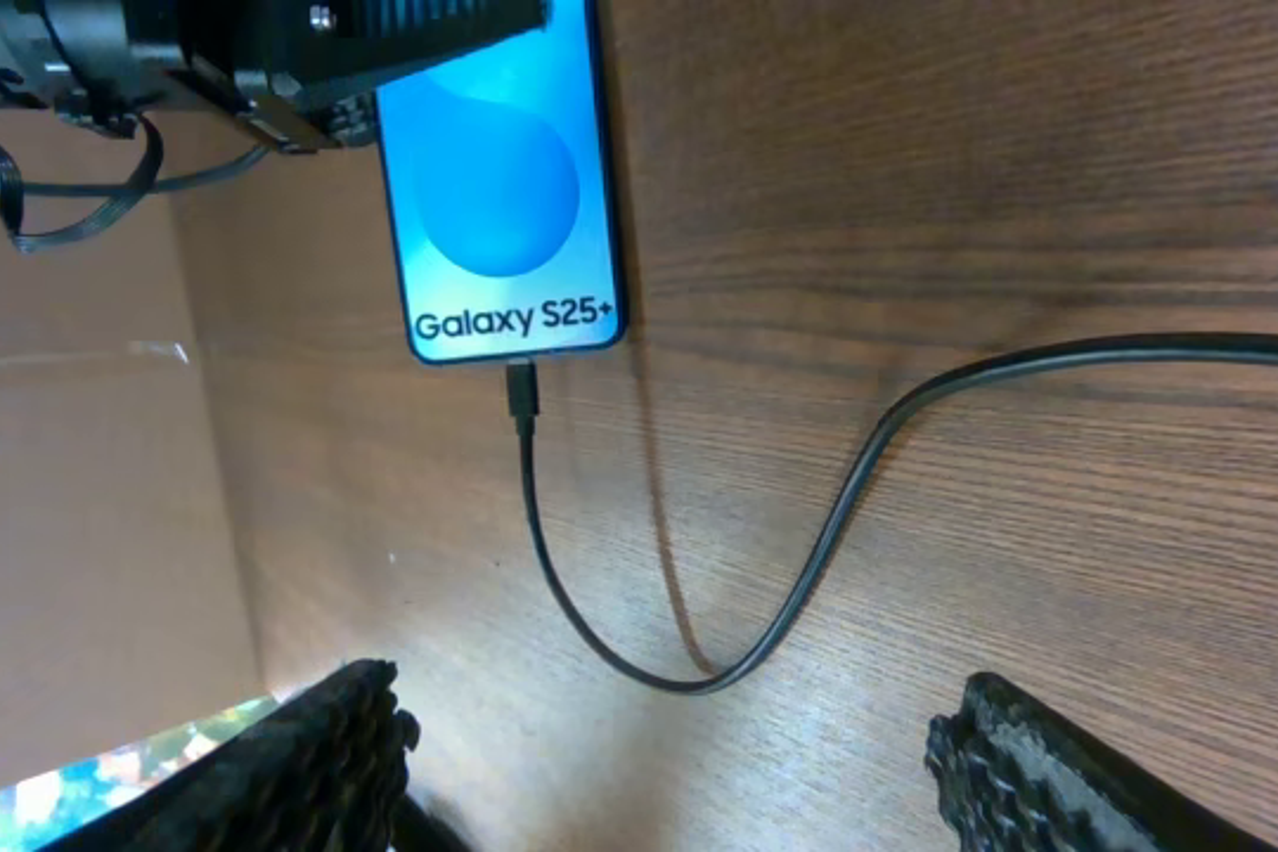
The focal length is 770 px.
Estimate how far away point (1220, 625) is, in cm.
14.9
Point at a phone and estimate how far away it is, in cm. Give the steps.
Location: (491, 121)
Edge pixels: (486, 48), (517, 357)
Apparent span = √((517 - 486)² + (357 - 48)²) = 311 px
Physical span ≈ 9.9 cm
Depth = focal length × physical span / apparent span = 770 × 9.9 / 311 = 24.5 cm
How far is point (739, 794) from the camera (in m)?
0.27
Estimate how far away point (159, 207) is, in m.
0.78
